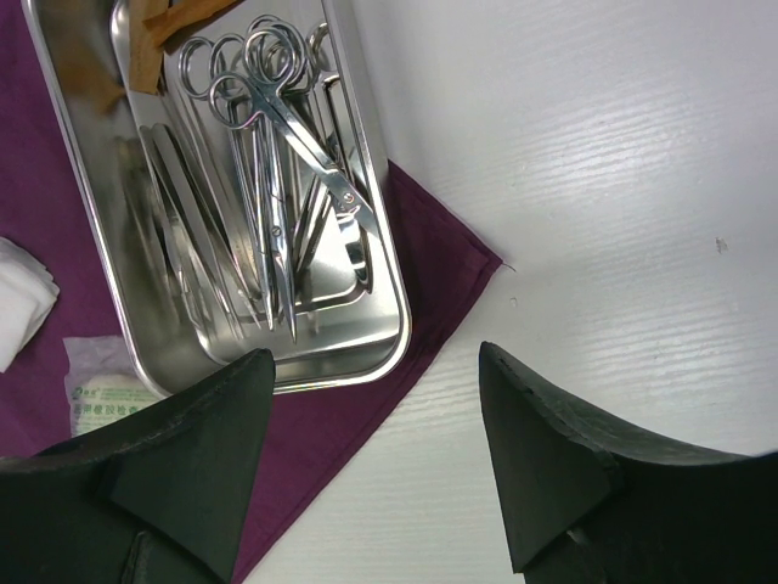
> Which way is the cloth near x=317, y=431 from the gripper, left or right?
left
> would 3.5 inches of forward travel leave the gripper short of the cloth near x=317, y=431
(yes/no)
no
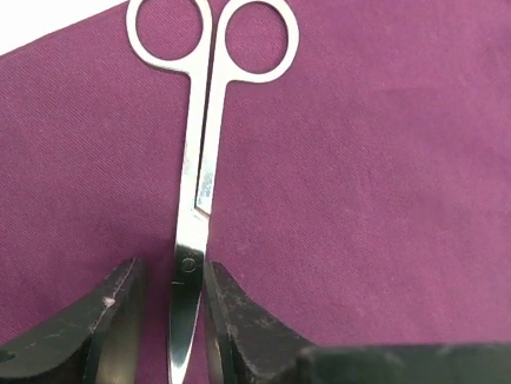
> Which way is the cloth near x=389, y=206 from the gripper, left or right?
right
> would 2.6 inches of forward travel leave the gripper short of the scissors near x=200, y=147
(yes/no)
no
